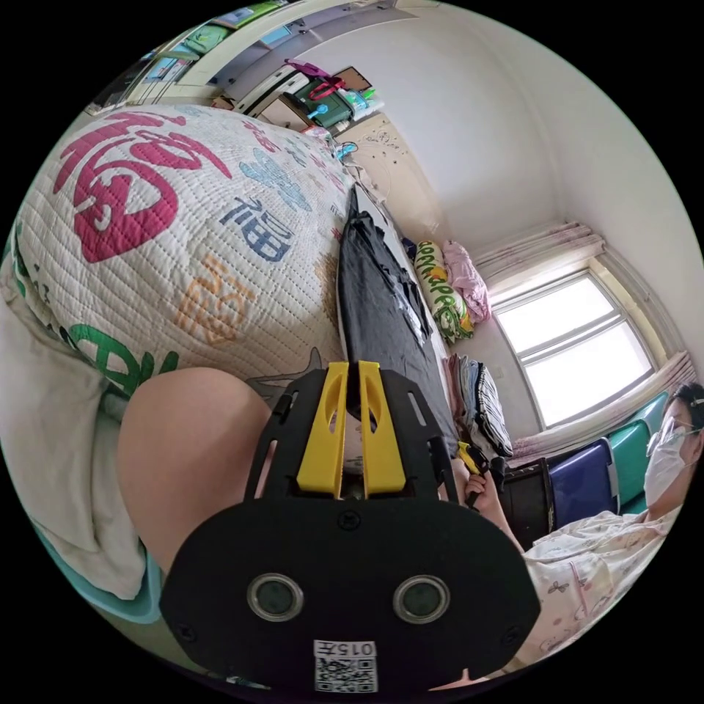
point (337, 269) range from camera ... 30.9 cm
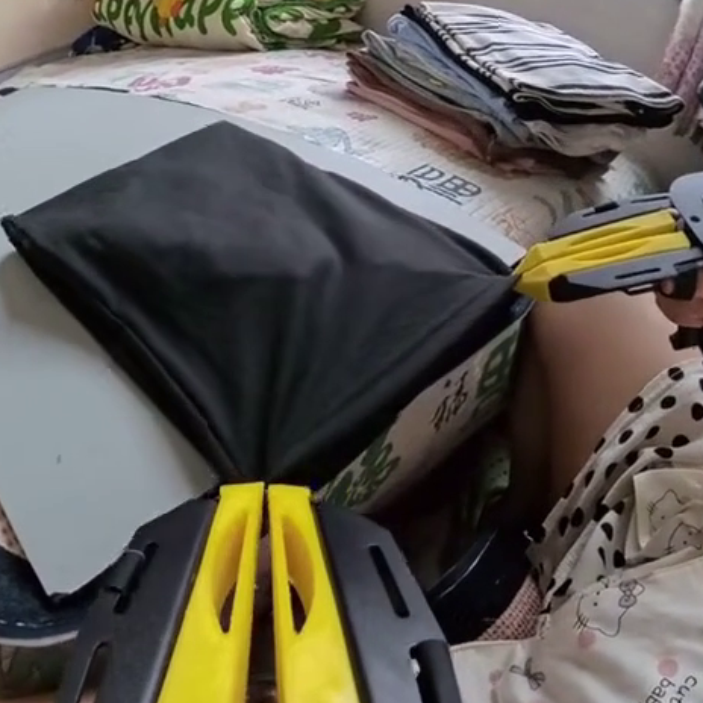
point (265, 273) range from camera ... 28.7 cm
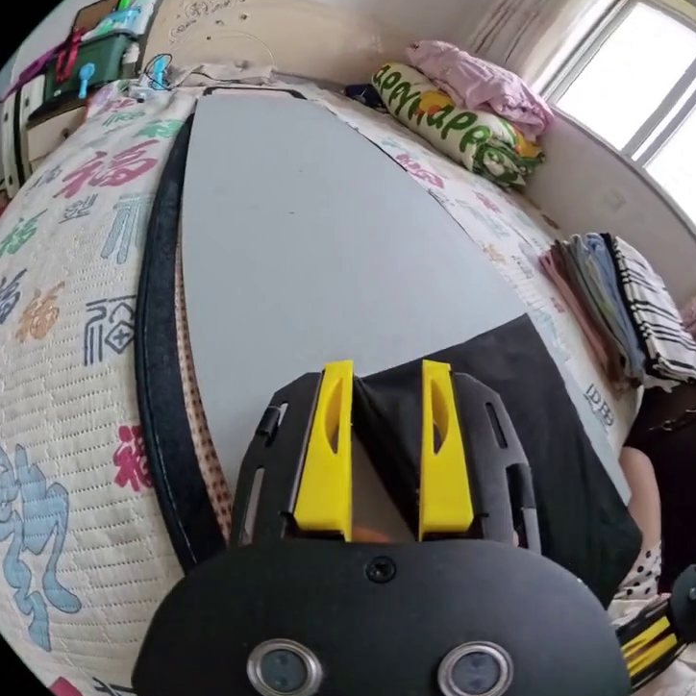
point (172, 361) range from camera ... 19.3 cm
